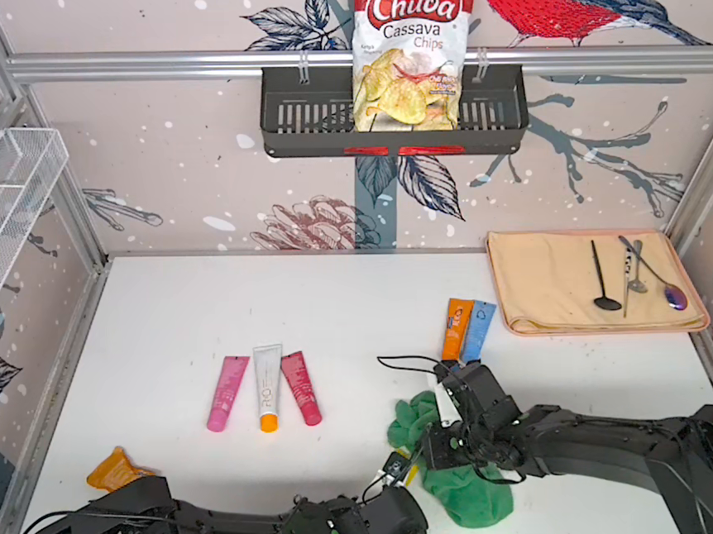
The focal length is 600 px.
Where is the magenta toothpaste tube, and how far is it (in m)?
(235, 367), 1.055 m
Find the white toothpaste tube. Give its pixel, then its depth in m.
(267, 358), 1.057 m
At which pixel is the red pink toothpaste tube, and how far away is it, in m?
(294, 364), 1.051 m
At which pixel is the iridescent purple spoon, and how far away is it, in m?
(677, 299), 1.140 m
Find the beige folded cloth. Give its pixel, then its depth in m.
(546, 281), 1.183 m
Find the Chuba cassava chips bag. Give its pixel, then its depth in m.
(411, 12), 0.862 m
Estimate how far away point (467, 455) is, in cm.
80.9
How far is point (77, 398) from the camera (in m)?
1.03
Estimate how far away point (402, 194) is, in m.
1.20
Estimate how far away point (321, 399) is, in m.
1.00
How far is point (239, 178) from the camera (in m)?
1.15
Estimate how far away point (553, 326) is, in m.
1.11
